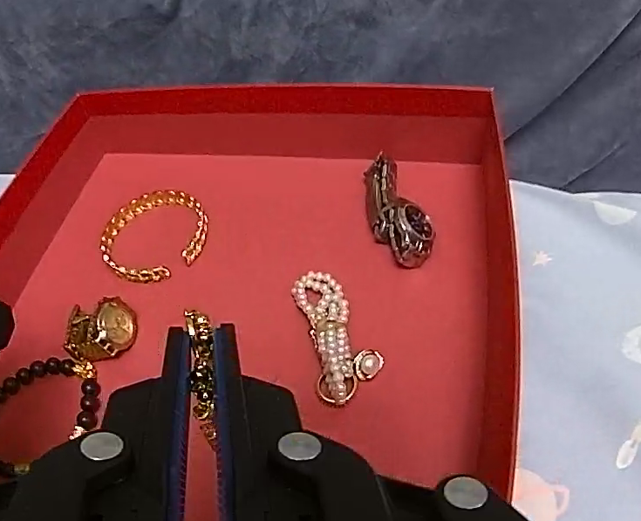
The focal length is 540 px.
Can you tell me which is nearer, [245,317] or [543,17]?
[245,317]

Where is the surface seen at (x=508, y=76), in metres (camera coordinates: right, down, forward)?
(0.252, -0.225, 0.635)

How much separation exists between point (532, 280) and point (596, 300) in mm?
33

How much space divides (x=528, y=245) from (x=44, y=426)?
0.784ft

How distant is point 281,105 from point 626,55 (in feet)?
1.844

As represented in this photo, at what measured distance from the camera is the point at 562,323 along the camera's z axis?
0.221m

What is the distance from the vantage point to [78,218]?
0.954 ft

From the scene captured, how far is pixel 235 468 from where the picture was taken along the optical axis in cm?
8.2

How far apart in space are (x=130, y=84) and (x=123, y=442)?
79.7cm

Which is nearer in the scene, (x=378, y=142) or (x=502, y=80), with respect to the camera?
(x=378, y=142)

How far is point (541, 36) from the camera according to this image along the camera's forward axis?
59.7cm

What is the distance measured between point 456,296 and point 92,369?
0.168 metres

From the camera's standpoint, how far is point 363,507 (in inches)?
2.82

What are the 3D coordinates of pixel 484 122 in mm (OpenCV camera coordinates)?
(87, -68, 263)

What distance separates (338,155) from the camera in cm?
29.7

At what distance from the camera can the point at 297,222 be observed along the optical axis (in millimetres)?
275

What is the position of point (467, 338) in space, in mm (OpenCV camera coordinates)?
(64, 34, 226)

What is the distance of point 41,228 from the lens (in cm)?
27.1

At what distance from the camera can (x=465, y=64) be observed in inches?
25.16

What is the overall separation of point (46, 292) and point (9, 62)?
71.9cm

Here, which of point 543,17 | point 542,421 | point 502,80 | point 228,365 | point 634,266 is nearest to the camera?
point 228,365

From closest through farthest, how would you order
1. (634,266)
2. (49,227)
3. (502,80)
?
(634,266)
(49,227)
(502,80)

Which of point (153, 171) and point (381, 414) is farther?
point (153, 171)
